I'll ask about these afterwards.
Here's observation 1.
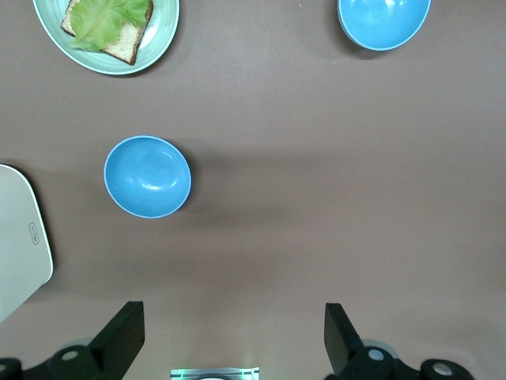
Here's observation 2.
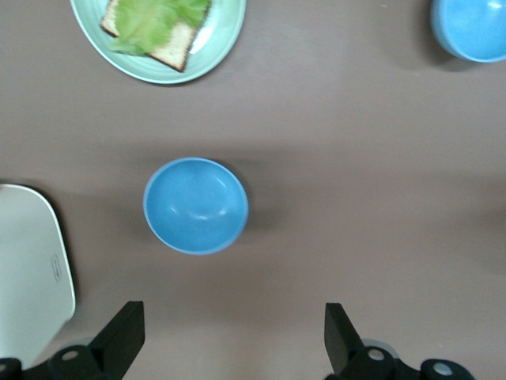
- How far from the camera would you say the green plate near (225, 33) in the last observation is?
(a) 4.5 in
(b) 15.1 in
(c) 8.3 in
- b
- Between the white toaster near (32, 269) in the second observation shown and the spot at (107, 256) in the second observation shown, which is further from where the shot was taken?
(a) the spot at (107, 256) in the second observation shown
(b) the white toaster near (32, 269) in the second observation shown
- a
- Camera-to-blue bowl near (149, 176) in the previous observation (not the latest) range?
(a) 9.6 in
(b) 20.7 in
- b
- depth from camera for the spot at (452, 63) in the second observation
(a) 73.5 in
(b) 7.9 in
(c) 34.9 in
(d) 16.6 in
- d
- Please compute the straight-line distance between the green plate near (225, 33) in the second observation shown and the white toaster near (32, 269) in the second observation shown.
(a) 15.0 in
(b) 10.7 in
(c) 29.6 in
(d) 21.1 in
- a
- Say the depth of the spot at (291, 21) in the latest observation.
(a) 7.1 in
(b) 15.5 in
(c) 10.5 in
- b
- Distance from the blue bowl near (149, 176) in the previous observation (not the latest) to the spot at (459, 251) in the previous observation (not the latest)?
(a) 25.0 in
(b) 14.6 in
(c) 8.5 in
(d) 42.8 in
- a
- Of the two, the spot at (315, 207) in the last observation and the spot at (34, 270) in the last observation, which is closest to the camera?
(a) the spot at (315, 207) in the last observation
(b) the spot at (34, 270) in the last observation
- b
